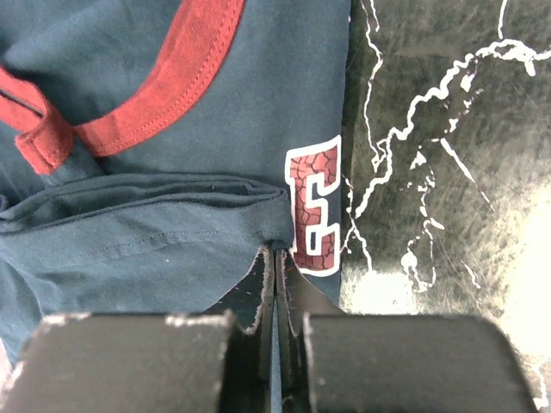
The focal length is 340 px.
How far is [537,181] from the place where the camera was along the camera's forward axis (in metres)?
0.11

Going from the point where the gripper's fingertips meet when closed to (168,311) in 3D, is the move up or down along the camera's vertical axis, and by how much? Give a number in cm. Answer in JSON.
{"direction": "down", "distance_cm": 3.2}

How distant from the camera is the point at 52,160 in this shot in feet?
0.47

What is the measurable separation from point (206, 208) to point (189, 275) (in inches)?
1.60

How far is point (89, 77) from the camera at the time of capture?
150 millimetres

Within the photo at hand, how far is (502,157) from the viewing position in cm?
11.5

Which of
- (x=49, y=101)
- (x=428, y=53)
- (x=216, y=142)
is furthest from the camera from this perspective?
(x=49, y=101)

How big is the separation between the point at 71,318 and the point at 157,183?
4.88 inches

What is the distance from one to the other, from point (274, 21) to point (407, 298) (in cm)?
12.0

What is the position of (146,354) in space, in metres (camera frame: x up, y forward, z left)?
(-0.014, 0.032, 0.012)

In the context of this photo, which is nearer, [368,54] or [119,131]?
[368,54]

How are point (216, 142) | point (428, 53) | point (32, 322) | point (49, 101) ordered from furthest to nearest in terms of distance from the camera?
1. point (32, 322)
2. point (49, 101)
3. point (216, 142)
4. point (428, 53)

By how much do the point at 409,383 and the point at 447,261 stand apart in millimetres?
117

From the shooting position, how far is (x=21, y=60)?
0.502ft

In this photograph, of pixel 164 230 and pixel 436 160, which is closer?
pixel 436 160

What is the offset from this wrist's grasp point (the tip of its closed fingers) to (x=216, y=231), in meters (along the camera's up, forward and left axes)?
(0.011, -0.008, 0.024)

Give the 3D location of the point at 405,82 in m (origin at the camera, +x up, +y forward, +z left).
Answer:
(0.045, 0.117, -0.044)

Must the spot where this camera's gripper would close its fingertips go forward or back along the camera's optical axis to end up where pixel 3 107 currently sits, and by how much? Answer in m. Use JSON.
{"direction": "forward", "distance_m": 0.022}

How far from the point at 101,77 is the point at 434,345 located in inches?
6.52

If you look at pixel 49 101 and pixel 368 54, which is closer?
pixel 368 54

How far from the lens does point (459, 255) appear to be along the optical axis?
0.429ft

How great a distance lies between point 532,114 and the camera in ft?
0.35

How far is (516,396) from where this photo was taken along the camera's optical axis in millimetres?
29

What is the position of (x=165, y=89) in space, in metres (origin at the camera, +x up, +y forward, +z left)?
(0.048, 0.132, 0.044)

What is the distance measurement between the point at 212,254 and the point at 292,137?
0.209 ft

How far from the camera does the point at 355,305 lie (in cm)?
15.4

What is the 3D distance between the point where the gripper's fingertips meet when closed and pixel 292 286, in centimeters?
5.3
